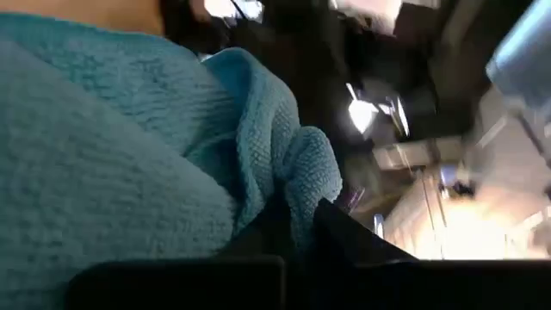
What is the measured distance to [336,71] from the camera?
179 millimetres

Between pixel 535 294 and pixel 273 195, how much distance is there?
0.070 m

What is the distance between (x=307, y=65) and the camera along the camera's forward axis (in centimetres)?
18.8

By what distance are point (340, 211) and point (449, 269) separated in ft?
0.165

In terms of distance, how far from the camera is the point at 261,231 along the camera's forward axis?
0.233 feet

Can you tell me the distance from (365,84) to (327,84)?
0.023m

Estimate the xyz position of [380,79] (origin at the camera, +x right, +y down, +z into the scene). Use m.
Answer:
(0.066, -0.048, 0.175)

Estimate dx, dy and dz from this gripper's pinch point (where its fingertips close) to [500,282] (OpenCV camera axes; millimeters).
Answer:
(18, -2, -74)

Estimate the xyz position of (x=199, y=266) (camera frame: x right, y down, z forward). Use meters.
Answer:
(-0.010, 0.014, 0.035)

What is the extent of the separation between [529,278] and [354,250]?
0.031 meters

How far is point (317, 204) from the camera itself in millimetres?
88

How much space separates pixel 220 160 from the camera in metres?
0.101

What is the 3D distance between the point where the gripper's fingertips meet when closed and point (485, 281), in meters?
0.076

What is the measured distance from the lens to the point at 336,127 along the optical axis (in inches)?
6.64

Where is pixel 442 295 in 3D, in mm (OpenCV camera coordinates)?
(22, 18, 36)

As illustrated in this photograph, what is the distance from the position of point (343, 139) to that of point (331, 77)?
0.042 meters

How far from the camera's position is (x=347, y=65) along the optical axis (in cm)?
18.0

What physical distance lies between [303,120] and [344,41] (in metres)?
0.062

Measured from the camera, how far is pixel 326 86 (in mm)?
178

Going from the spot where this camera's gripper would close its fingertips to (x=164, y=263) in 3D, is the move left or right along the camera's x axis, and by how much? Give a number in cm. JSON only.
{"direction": "left", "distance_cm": 2.5}

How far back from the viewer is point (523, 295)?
0.036 meters
